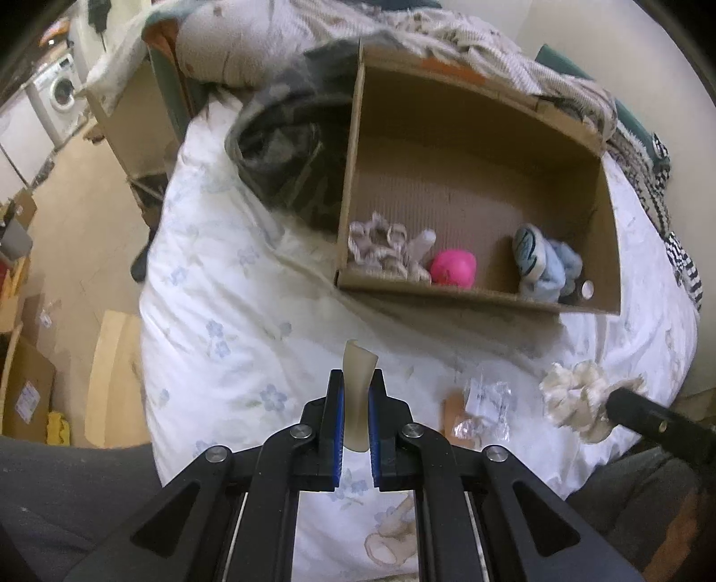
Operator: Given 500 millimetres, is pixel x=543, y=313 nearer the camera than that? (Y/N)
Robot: Y
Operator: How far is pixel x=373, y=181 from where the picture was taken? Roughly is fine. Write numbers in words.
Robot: two hundred sixty-one millimetres
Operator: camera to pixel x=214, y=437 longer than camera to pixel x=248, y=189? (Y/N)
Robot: N
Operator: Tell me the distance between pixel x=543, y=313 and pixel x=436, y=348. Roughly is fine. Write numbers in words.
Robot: one hundred forty-eight millimetres
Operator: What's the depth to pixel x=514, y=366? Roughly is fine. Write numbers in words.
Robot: two hundred thirty-six millimetres
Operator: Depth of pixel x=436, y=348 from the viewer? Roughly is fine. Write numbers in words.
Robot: two hundred thirty-one millimetres
